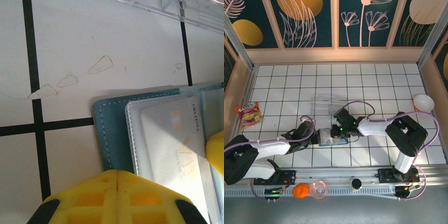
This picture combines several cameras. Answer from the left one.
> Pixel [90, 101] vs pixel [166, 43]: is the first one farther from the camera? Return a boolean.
false
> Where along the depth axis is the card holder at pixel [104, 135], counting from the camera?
approximately 10 cm
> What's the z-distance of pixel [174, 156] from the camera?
approximately 11 cm
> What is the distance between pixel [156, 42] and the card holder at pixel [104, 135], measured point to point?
approximately 7 cm
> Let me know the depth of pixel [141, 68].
approximately 11 cm
